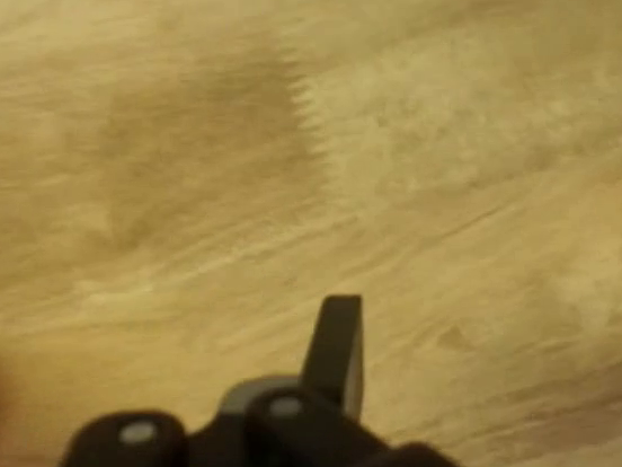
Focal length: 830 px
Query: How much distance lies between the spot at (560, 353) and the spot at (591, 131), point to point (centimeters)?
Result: 5.6
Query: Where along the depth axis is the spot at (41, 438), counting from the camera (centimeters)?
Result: 23.3
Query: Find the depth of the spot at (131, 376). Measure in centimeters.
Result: 22.5
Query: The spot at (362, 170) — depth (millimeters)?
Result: 202
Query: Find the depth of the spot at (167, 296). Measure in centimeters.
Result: 21.8
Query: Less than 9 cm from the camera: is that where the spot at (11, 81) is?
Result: no
